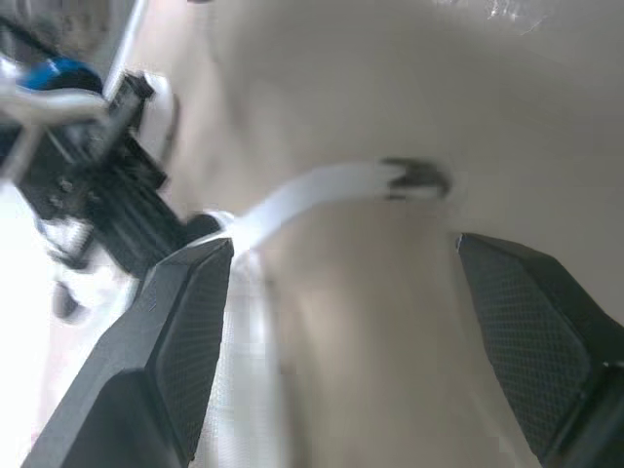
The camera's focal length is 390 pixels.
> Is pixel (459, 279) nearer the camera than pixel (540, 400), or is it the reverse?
Pixel (540, 400)
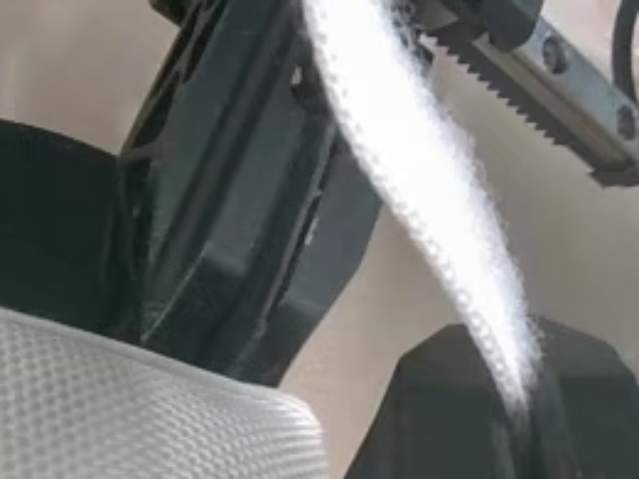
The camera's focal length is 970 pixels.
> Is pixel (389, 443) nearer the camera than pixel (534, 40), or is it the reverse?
Pixel (389, 443)
